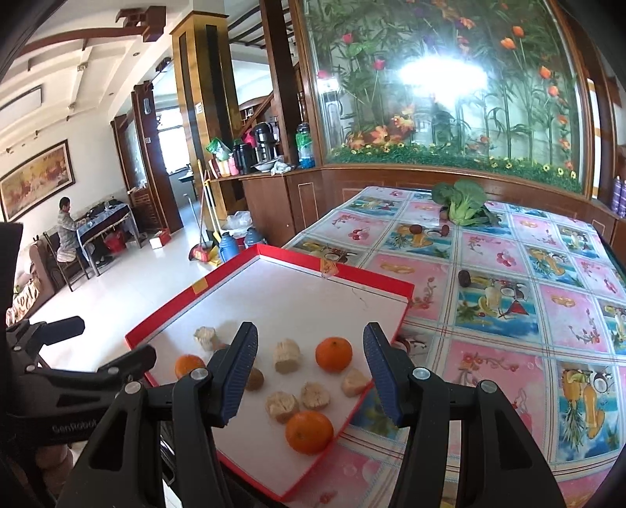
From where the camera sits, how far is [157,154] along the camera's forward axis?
274.9 centimetres

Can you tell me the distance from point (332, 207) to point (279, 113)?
768 mm

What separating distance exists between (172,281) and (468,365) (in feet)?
7.362

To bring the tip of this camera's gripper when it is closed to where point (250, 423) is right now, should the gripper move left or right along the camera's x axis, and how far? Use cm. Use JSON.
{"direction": "left", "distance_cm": 5.1}

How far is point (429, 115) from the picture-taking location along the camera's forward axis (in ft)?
3.428

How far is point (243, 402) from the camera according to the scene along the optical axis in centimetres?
18.5

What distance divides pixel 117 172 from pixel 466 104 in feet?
17.123

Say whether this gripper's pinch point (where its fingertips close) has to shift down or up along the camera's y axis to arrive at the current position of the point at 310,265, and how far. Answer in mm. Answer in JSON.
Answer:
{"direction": "up", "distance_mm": 36}

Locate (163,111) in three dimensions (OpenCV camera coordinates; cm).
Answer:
(-286.6, -298.5, 334.1)

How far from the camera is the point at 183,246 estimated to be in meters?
2.637

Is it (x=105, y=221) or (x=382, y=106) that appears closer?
(x=382, y=106)

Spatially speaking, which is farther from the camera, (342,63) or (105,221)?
(105,221)

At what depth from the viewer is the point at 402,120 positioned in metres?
1.115

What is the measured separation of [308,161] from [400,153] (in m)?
0.590

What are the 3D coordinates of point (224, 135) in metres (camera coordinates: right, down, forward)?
(-0.774, -1.163, 1.850)

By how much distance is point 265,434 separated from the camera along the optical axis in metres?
0.159

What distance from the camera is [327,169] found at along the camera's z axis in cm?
146.4

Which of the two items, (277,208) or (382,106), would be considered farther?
(277,208)

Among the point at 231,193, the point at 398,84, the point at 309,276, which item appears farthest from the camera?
the point at 231,193

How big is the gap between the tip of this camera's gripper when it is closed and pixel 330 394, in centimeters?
9.8

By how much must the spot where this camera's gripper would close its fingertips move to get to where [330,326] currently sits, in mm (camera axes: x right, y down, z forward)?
(21, 33, 133)

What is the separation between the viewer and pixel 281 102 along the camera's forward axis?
1365 mm

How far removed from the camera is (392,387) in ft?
0.225

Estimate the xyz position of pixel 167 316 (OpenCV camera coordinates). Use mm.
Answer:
(-191, 70, 277)

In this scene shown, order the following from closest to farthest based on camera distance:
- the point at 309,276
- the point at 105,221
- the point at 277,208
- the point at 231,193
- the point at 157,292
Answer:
1. the point at 309,276
2. the point at 277,208
3. the point at 157,292
4. the point at 231,193
5. the point at 105,221

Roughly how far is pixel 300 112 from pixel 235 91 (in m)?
0.888

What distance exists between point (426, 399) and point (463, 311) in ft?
0.807
